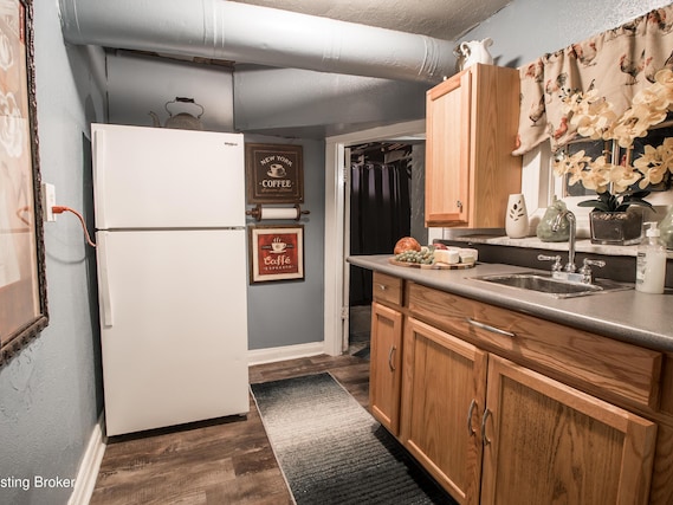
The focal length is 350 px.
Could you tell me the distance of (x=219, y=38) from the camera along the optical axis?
1.63 meters

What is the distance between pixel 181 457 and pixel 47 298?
3.60 ft

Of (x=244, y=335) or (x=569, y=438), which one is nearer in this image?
(x=569, y=438)

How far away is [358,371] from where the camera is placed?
2833mm

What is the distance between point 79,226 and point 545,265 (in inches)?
87.5

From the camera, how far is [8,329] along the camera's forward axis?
2.83 ft

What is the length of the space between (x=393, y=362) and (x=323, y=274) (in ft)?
4.93

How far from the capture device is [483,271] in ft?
5.42

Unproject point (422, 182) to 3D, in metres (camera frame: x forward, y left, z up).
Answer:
(4.47, -1.07, 0.87)

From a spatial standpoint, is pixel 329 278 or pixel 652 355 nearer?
pixel 652 355

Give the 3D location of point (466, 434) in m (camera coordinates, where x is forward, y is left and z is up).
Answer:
(1.30, -0.47, -0.66)

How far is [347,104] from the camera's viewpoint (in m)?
2.59

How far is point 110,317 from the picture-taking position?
178 centimetres

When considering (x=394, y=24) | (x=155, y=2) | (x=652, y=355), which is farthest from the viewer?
(x=394, y=24)

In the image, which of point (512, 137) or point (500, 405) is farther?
point (512, 137)

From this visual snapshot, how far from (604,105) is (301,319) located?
2.44m

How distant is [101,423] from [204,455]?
2.00ft

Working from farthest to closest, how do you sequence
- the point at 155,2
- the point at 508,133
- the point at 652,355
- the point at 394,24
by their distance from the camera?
the point at 394,24 > the point at 508,133 > the point at 155,2 > the point at 652,355

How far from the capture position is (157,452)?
182 cm

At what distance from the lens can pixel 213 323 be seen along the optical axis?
2.01 metres

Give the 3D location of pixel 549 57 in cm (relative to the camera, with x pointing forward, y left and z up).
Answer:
(171, -99, 91)

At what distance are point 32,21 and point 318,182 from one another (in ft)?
7.01

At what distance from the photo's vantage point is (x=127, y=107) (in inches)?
94.4
